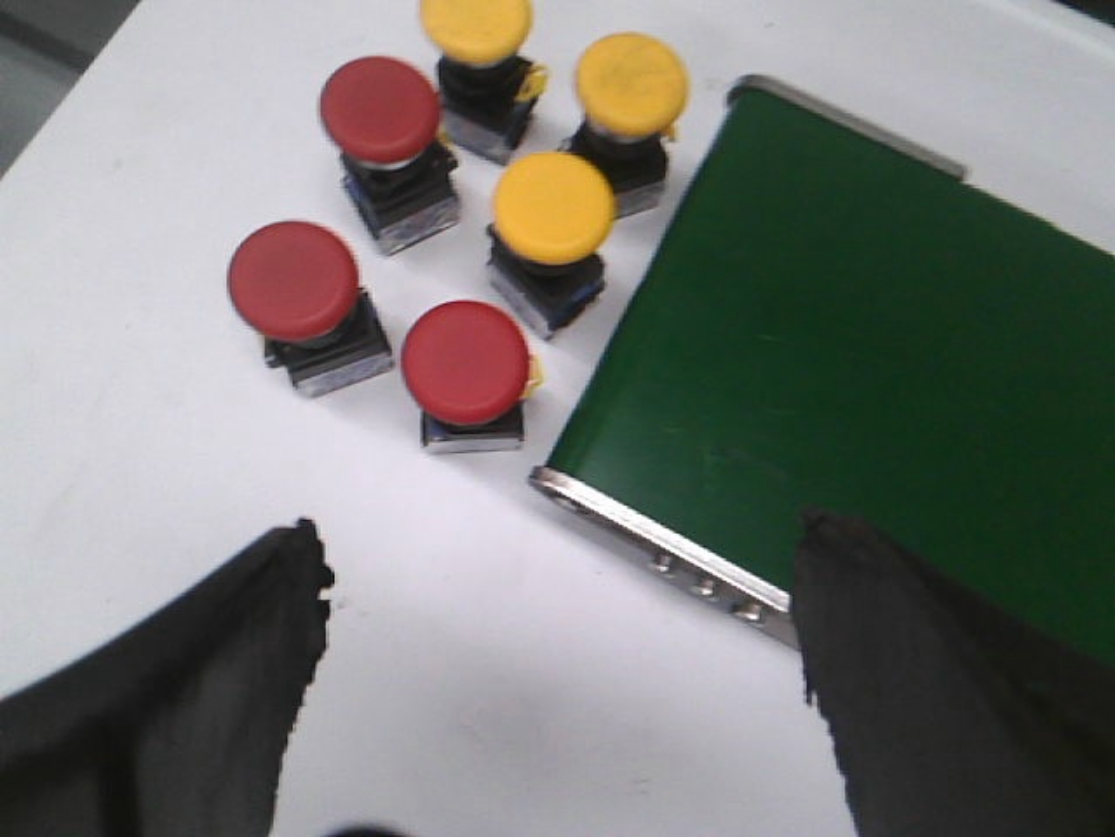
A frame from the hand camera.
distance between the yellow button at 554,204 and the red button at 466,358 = 5.6 cm
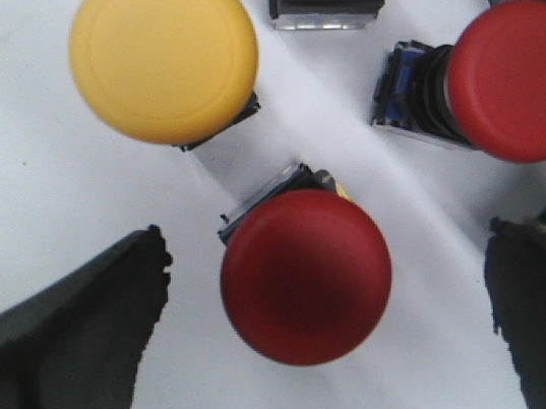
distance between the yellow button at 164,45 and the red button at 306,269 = 5.6 cm
